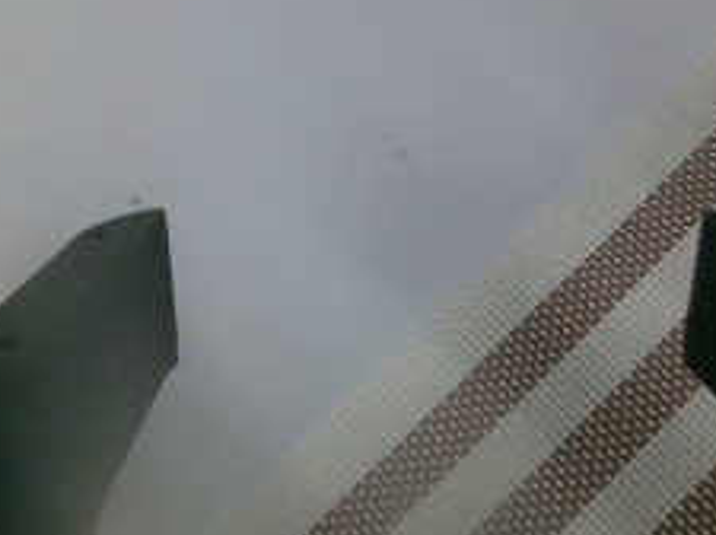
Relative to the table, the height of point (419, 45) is 0.0 centimeters.
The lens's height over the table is 15.7 centimeters.
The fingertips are 4.9 centimeters off the table.
